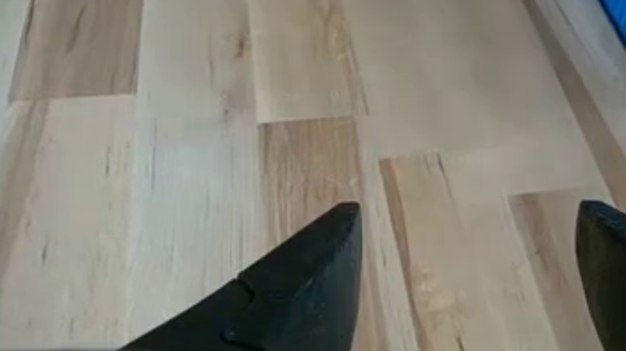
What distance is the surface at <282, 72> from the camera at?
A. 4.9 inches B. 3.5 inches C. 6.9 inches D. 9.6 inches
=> D. 9.6 inches
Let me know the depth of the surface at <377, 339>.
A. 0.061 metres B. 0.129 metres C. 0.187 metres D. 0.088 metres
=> C. 0.187 metres
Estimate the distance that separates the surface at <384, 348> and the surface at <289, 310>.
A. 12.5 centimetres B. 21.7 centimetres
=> A. 12.5 centimetres
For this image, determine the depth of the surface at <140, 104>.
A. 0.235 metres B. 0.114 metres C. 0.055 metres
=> A. 0.235 metres
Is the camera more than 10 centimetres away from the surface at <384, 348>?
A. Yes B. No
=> A. Yes
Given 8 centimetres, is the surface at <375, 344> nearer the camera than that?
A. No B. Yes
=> A. No
